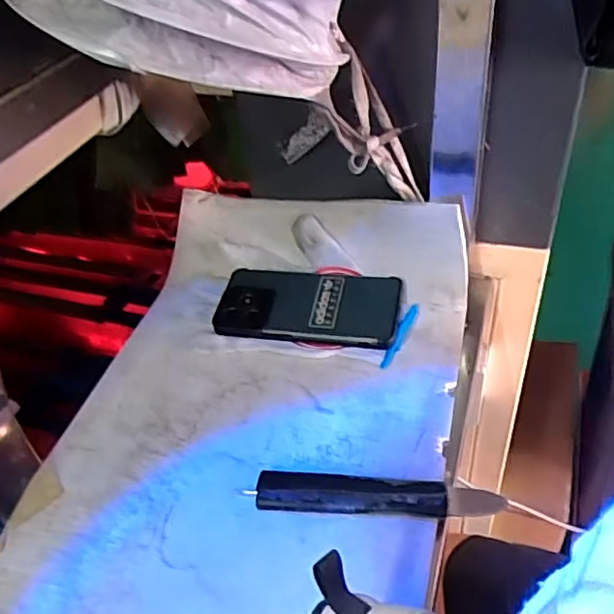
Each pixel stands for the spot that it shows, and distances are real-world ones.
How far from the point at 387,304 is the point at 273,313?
0.10 metres

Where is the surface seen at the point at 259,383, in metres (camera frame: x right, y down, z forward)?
(-0.040, 0.065, 0.523)

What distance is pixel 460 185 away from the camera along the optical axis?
30.71 inches

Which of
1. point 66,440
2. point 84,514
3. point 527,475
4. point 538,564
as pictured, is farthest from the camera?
point 527,475

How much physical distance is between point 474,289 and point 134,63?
400 mm

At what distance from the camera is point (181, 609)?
389 millimetres

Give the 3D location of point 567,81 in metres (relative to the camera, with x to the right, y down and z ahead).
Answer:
(0.198, -0.171, 0.472)

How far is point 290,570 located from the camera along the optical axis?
40.3 cm

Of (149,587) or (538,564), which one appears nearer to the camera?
(149,587)

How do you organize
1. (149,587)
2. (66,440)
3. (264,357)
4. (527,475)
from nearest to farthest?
(149,587) → (66,440) → (264,357) → (527,475)

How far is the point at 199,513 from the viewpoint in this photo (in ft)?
1.44

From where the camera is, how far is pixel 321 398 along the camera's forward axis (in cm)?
50.7

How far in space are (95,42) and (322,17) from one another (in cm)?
13.3

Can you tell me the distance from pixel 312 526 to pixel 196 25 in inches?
12.55

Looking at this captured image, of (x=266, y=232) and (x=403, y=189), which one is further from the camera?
(x=266, y=232)

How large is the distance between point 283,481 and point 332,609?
162 millimetres

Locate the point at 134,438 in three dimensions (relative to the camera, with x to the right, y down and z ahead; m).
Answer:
(-0.136, 0.103, 0.489)

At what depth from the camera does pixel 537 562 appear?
60.7 centimetres

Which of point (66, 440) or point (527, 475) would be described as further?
point (527, 475)

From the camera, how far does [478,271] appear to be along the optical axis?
621 millimetres

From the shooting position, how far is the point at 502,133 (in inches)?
20.38

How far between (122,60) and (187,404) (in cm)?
27.8

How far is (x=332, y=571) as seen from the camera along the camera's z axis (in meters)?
0.29
